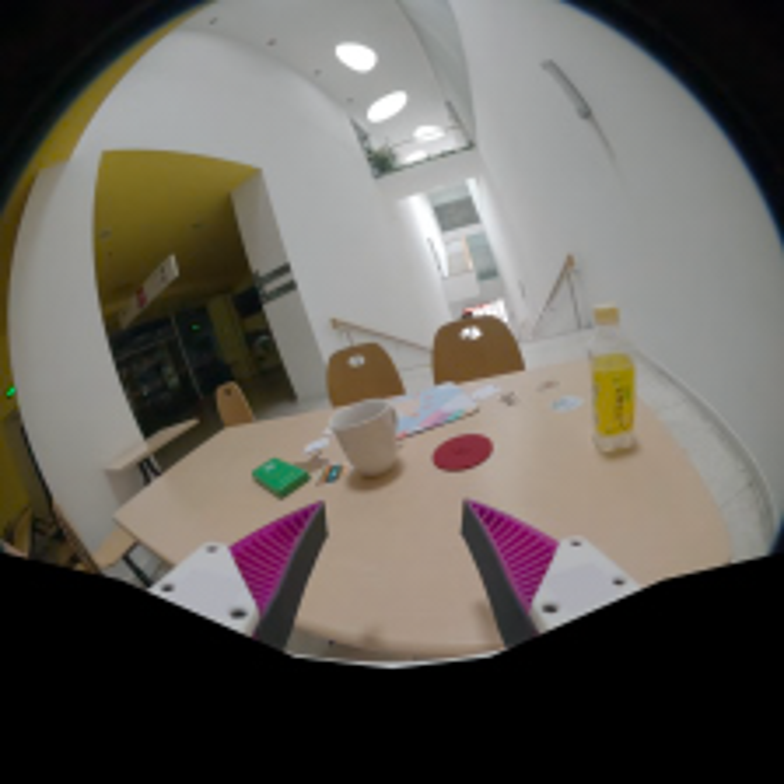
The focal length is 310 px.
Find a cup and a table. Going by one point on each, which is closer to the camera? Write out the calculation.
Cup: at (365, 439), depth ~ 41.7 cm
Table: at (386, 526), depth ~ 33.6 cm
Comparison: 33.6 < 41.7
Closer to the camera: table
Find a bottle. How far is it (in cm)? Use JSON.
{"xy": [614, 383], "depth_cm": 27.0}
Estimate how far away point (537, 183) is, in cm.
288.3
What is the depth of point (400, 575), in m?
0.259
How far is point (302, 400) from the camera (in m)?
4.261
